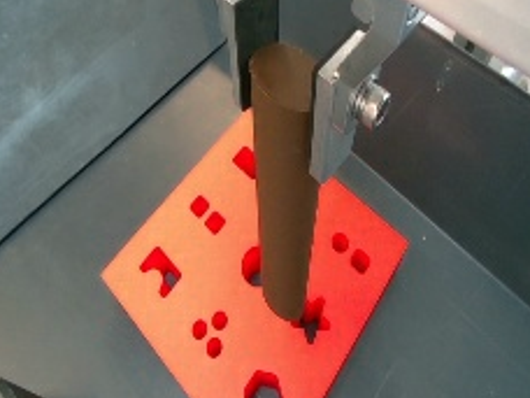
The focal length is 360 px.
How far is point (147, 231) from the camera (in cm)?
39.2
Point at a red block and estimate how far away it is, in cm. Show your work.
Position in the image: (203, 308)
Edges: (154, 214), (339, 370)
Apparent size = √((339 - 154)² + (370 - 214)²) = 242 px
Actual size ≈ 22.8 cm
Distance = focal length × actual size / apparent size = 360 × 22.8 / 242 = 33.9 cm
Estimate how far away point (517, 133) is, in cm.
34.7
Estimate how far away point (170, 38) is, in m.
0.540
